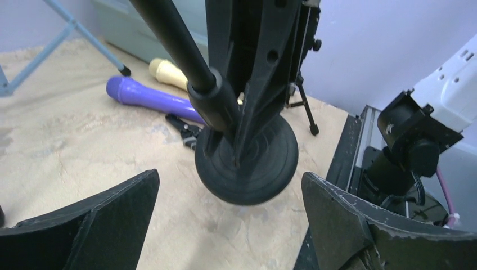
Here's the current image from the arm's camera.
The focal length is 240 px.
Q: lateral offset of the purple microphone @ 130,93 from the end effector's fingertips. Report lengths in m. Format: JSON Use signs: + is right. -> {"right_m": -0.191}
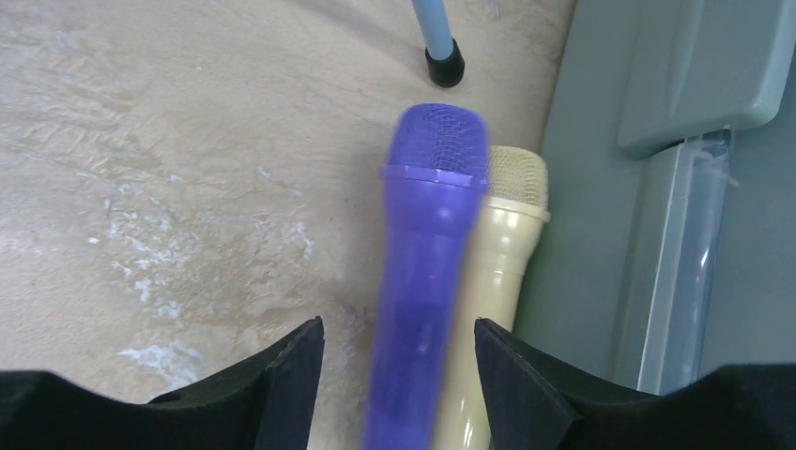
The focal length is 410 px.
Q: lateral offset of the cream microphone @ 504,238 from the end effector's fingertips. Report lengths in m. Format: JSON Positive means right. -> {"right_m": 0.051}
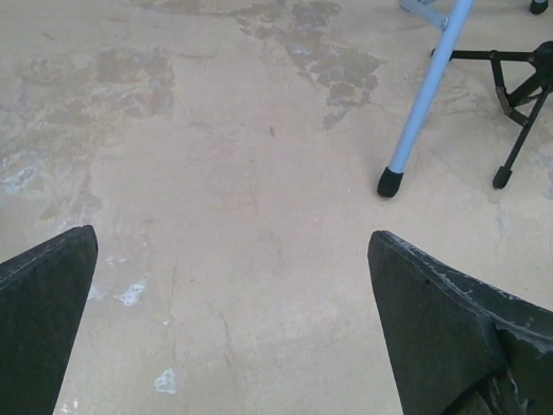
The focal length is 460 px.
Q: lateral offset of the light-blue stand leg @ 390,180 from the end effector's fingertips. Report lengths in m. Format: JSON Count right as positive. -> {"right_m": 0.131}
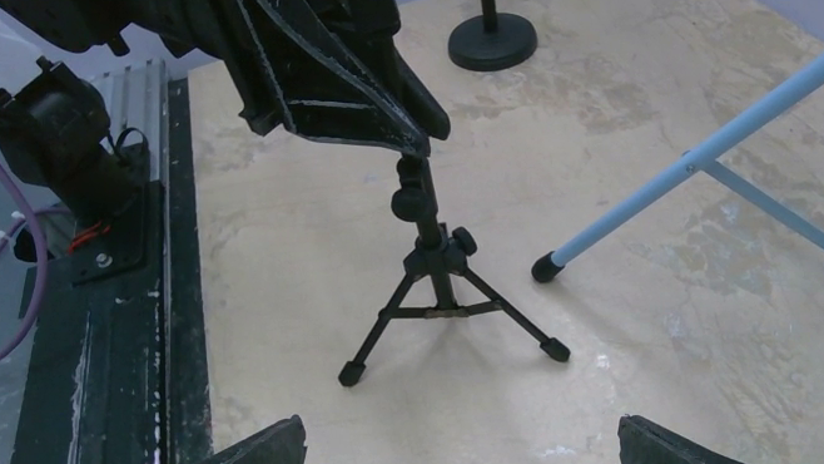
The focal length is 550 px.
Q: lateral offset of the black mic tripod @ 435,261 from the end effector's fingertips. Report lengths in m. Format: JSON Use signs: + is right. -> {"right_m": -0.018}
